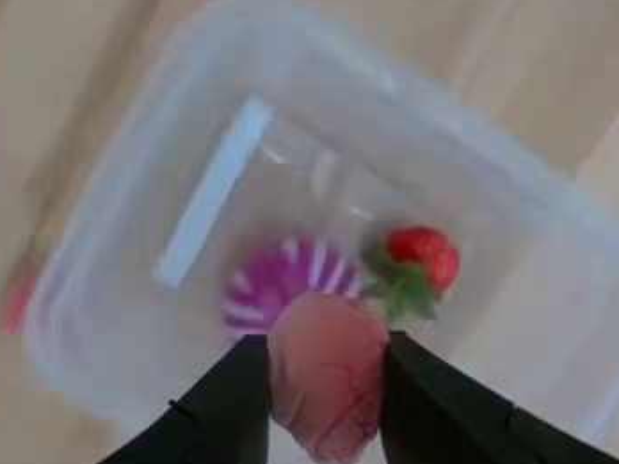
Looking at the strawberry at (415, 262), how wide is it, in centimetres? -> about 3.2cm
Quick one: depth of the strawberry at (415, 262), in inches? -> about 8.8in
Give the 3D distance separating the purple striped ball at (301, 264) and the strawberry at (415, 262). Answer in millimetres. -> about 48mm
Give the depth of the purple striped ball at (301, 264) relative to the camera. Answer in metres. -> about 0.207m
